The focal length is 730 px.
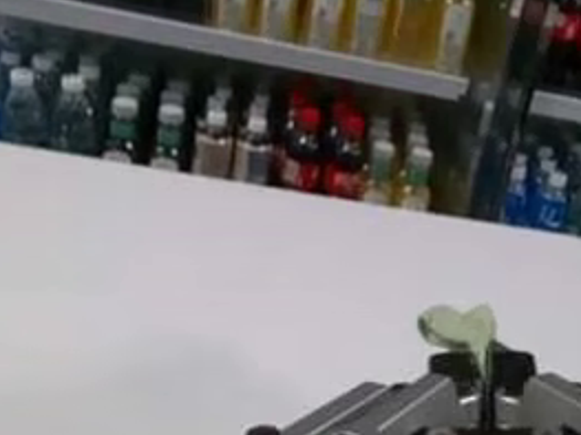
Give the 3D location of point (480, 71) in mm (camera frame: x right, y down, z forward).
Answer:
(313, -241, 1163)

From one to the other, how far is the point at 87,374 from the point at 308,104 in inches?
38.70

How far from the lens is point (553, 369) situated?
1.312ft

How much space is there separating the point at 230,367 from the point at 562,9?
1.030 metres

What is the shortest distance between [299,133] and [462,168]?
0.286m

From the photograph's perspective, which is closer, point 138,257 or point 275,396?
point 275,396

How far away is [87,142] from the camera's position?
50.14 inches

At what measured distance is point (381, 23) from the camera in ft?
3.890

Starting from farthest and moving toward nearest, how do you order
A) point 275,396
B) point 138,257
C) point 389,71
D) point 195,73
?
1. point 195,73
2. point 389,71
3. point 138,257
4. point 275,396

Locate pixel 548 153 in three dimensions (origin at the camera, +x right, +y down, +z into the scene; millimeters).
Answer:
(516, -128, 1393)

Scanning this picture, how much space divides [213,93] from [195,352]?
105.7 centimetres

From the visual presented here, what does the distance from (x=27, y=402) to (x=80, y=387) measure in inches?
0.83

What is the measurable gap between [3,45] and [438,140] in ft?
2.561

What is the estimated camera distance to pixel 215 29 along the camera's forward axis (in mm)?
1170

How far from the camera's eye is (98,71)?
1307 mm

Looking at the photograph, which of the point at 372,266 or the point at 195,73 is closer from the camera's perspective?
the point at 372,266

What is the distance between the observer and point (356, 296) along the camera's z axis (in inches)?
17.01

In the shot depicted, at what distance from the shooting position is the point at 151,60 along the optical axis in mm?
1432

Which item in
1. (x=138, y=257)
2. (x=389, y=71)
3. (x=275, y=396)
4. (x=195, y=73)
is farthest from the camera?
(x=195, y=73)

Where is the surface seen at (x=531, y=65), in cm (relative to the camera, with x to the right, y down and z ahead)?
(38.1, -24.2, 110.3)

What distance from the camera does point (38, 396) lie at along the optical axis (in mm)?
337

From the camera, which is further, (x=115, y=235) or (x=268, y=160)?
(x=268, y=160)

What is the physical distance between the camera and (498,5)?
1113mm
